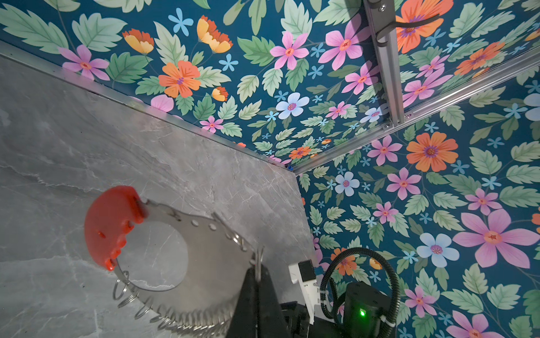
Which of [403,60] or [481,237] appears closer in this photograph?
[403,60]

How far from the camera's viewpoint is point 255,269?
9.5 centimetres

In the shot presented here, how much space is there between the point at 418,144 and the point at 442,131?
66 mm

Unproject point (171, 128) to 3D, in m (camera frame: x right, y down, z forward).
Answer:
(-0.180, -0.083, 0.389)

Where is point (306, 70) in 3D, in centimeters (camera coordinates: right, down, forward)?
(10.2, -20.1, 40.3)

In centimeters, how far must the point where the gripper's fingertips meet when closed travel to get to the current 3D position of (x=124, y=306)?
24.4

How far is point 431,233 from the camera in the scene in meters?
0.555

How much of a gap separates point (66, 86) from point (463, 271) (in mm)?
933

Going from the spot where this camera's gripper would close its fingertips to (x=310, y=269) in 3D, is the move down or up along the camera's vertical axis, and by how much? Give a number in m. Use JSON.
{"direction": "down", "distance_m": 0.119}

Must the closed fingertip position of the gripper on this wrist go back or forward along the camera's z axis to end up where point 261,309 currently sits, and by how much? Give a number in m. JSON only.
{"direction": "back", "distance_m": 0.025}

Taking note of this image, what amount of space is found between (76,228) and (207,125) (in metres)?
0.321

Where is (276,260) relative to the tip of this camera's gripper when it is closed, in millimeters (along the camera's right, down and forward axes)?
(46, 169, 401)

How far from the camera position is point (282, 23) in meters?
0.311

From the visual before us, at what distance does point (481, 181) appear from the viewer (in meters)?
0.512

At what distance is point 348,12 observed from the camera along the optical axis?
316 mm

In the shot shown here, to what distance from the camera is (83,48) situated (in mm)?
278

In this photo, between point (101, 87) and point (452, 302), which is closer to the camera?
point (101, 87)

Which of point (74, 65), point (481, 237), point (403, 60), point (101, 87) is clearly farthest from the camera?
point (481, 237)

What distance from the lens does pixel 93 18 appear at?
0.252 metres

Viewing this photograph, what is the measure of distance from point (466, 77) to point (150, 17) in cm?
77.3

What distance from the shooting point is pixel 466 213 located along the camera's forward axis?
20.42 inches

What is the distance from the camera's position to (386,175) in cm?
65.1

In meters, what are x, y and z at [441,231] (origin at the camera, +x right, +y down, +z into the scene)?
(0.527, 0.162, 0.544)

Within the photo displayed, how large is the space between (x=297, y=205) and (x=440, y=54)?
0.534m

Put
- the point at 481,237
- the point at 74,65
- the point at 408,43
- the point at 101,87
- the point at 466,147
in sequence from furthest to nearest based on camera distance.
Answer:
the point at 466,147 → the point at 481,237 → the point at 408,43 → the point at 101,87 → the point at 74,65

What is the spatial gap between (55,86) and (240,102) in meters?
0.301

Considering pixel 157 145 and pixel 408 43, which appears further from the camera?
pixel 408 43
